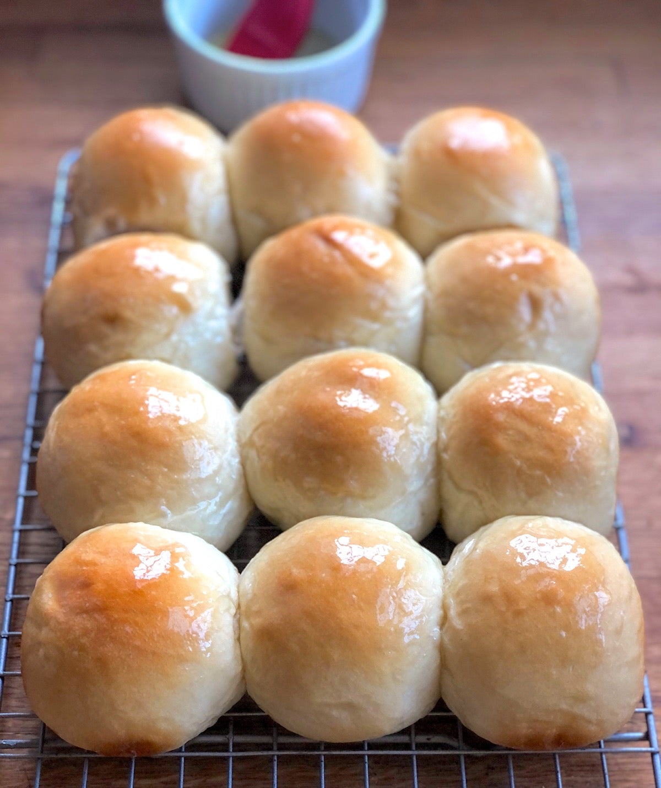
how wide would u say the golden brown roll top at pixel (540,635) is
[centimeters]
Around 6.9 cm
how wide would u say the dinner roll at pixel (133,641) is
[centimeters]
Around 6.8 cm
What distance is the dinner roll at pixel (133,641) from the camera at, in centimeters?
Around 37.7 cm
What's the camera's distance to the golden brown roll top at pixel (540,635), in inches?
Around 14.9 in
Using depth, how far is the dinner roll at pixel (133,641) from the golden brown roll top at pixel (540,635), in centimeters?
Around 11.9 cm
